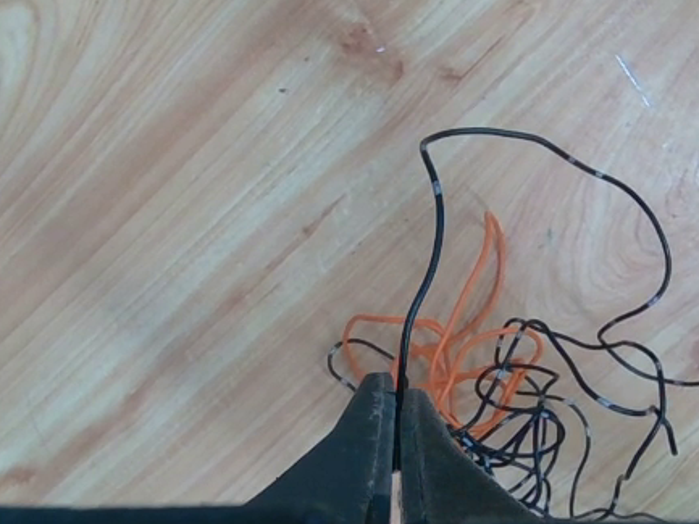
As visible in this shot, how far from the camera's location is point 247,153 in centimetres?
26.2

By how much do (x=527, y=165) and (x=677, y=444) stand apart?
0.122m

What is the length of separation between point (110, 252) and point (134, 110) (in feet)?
0.173

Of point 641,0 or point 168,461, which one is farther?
point 168,461

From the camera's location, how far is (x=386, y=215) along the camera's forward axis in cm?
25.9

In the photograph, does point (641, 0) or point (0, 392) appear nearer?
point (641, 0)

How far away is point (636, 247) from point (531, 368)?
0.060 m

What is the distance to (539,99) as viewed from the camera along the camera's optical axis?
9.96 inches

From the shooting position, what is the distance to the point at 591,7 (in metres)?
0.250

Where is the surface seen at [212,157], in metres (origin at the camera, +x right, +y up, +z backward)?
(-0.050, 0.038, -0.263)

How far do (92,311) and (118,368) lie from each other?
0.92 inches

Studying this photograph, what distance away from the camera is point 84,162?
0.874 feet

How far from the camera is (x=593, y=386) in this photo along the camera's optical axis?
0.844 feet

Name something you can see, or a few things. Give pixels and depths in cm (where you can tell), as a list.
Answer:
- black cable (417, 291)
- table (108, 242): 26.7 cm

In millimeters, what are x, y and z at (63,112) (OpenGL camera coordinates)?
(-104, 54, -266)

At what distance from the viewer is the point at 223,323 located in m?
0.266

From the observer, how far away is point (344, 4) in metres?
0.256
